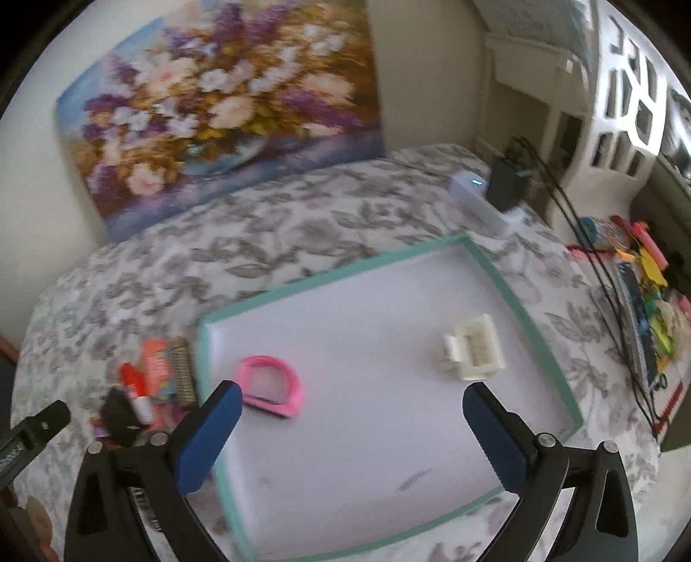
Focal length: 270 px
Point column 279, row 221 is at a depth of 35.0 cm.
The photo places point column 492, row 354 at a depth of 18.8 cm.
In this image, the depth of point column 137, row 223 is roughly 39.2 cm.
Of point column 168, row 147 and point column 238, row 361, the more distant from the viewpoint is point column 168, row 147.
The straight-line distance between point column 168, row 147 and point column 331, row 182 is 30.3 cm.
The z-distance from the camera to point column 434, row 298 is 25.6 cm.
The z-distance from the camera to point column 331, row 182 is 39.4 cm.
